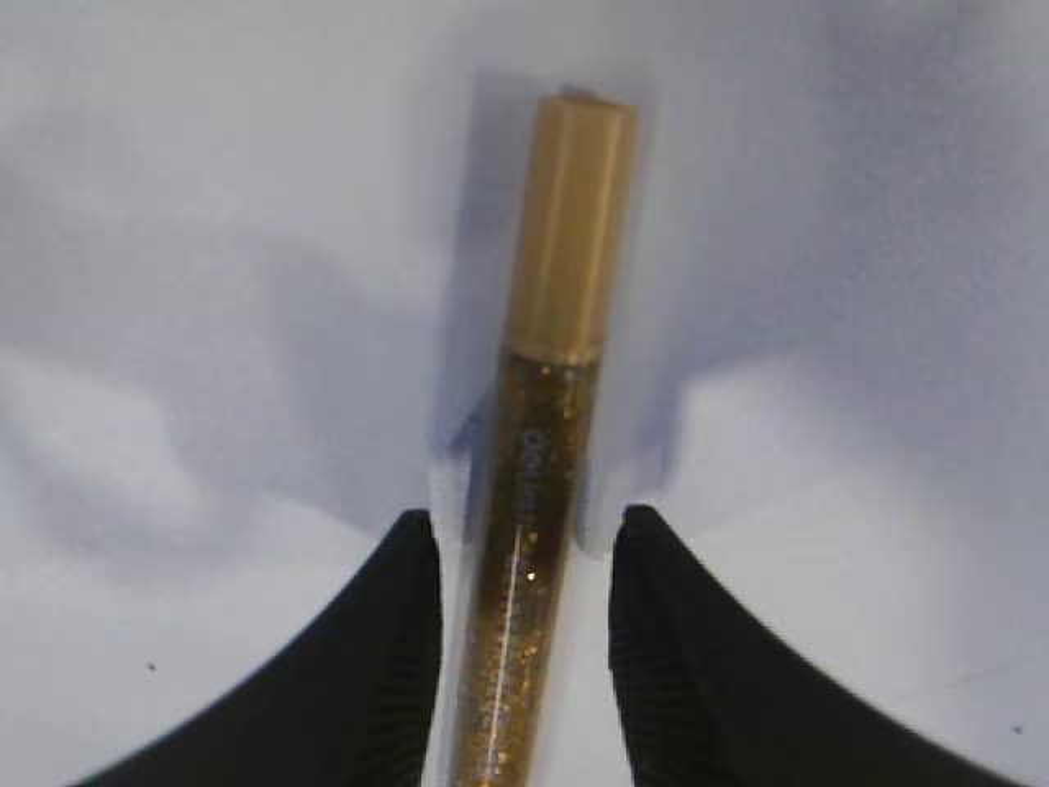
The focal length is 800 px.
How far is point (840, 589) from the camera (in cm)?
13.4
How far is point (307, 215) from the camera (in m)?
0.111
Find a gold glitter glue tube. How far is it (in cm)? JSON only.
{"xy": [584, 135], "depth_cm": 9.9}
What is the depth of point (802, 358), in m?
0.118
